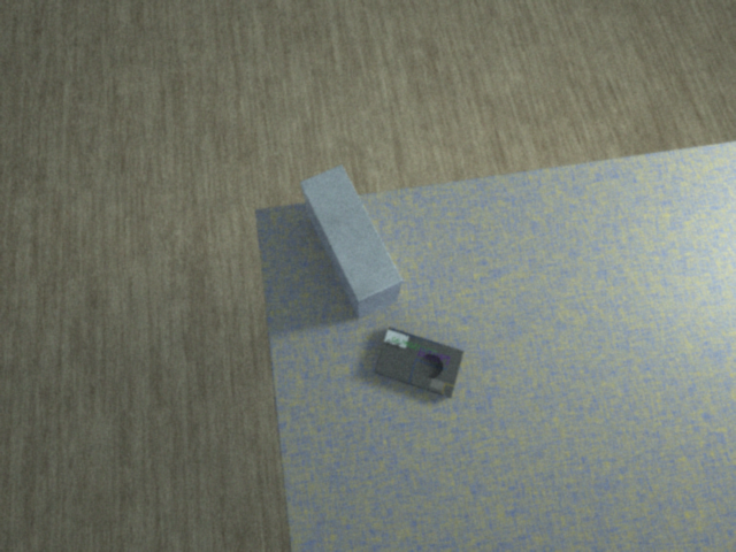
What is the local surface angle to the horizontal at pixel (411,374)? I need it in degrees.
0

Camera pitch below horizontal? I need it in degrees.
73

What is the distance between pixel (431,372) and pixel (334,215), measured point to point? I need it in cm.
22.1

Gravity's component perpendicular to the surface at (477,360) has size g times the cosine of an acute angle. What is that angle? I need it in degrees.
0

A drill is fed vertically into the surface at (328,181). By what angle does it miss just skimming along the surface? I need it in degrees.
90

